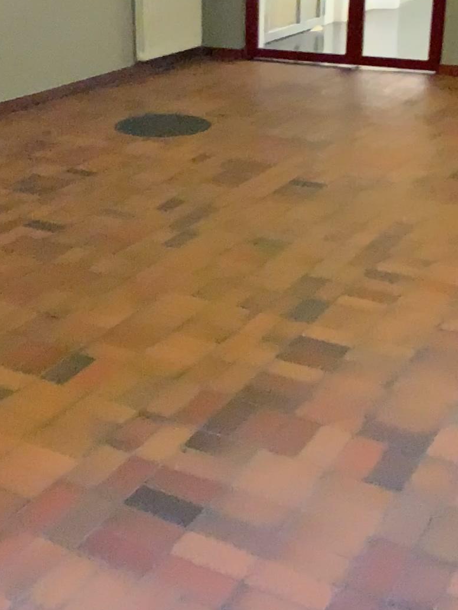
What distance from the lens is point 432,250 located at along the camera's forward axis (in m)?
4.17

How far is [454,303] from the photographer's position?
3675mm

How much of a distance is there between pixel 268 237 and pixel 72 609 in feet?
7.97

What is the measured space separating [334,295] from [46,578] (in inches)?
72.8

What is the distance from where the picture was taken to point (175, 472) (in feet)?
8.63

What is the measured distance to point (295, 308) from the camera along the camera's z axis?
11.9 ft

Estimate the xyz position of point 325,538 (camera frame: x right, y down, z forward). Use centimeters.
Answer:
(24, 57, 239)

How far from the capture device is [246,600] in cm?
218

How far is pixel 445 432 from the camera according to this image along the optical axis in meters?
2.84

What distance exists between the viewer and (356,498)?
2540 mm

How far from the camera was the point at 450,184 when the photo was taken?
197 inches

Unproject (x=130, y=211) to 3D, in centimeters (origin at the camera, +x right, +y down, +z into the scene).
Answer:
(-49, -46, 463)

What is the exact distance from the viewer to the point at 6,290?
12.2 ft

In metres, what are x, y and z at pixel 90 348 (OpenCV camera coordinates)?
(-0.48, 0.15, 3.29)
